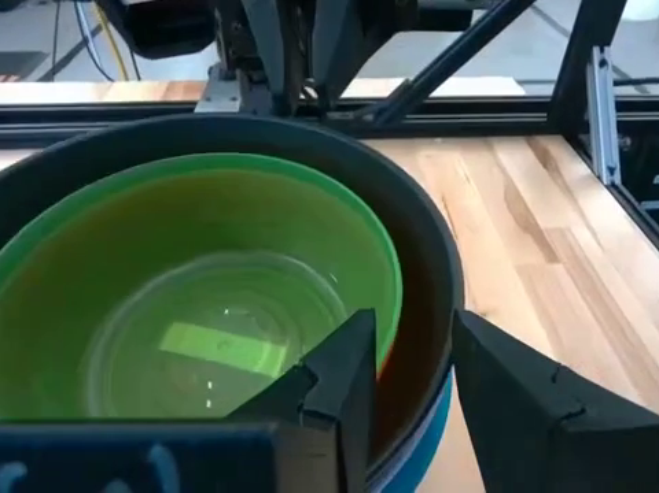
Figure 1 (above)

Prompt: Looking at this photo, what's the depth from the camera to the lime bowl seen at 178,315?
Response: The camera is 6.7 inches from the lime bowl seen at 178,315.

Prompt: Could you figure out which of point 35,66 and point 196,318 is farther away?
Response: Point 35,66 is deeper.

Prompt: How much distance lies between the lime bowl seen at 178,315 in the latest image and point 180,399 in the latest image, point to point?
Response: About 1.3 inches.

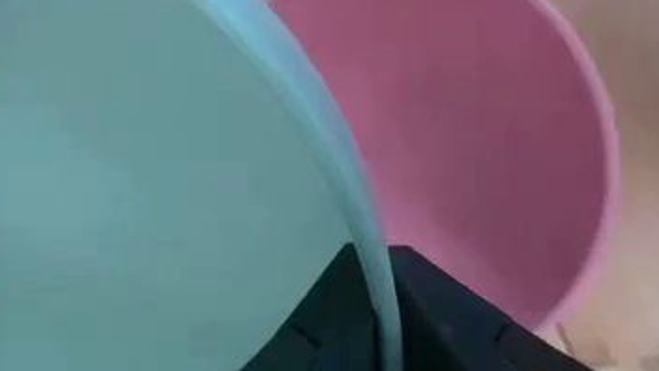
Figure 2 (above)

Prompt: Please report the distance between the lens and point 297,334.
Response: Its depth is about 2.8 inches.

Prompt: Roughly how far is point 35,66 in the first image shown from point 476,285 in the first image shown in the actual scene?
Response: It's about 130.2 inches.

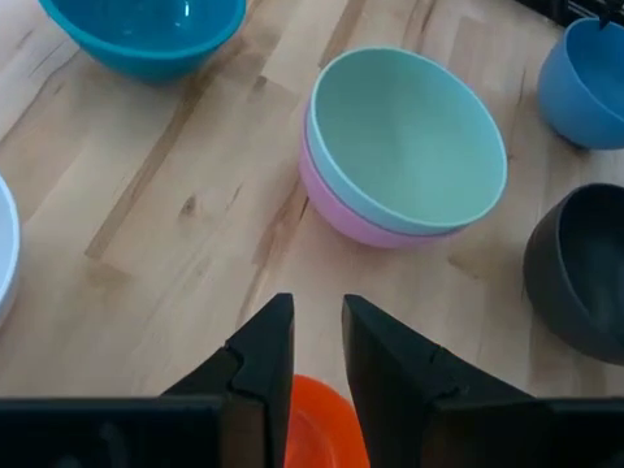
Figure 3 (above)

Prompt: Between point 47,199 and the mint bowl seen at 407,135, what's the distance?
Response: Estimated: 11.2 inches.

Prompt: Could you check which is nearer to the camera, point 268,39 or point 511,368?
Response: Going with point 511,368.

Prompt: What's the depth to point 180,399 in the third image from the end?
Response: The camera is 5.9 inches from point 180,399 in the third image from the end.

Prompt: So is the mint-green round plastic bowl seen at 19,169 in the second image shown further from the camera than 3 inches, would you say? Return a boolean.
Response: True

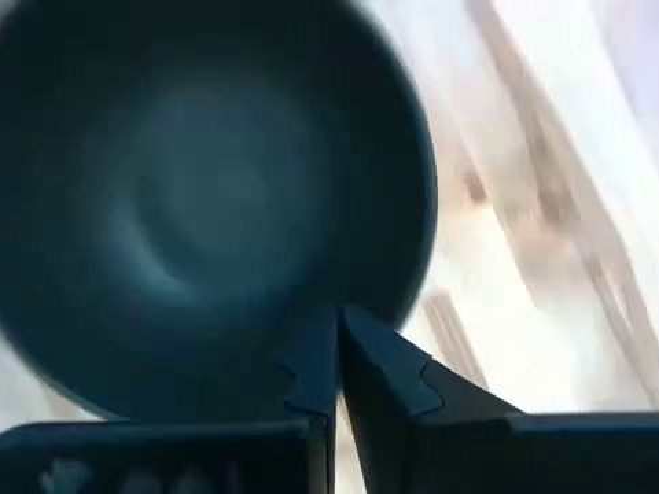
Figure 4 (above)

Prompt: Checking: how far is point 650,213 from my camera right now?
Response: Approximately 10.4 inches.

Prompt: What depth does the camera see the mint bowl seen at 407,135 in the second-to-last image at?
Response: Maybe 14.2 inches.

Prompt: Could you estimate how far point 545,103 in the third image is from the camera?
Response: Close to 18.7 inches.

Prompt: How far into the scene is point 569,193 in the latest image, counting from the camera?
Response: Maybe 10.7 inches.

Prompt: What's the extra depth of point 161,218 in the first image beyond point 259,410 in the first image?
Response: I'd say 4.5 inches.

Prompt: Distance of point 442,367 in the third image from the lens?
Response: It's roughly 2.7 inches from the lens.

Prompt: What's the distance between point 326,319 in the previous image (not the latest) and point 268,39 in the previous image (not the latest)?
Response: Around 10.9 inches.

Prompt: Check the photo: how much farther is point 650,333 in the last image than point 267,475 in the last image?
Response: I'd say 9.4 inches.

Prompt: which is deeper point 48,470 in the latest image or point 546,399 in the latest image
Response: It would be point 546,399 in the latest image.

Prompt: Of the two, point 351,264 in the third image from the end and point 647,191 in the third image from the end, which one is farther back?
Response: Point 647,191 in the third image from the end lies farther out.

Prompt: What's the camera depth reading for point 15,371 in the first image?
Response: I'd say 5.3 inches.

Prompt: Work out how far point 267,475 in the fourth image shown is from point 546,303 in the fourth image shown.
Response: 11.1 inches or so.

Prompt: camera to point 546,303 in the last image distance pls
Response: 11.1 inches.

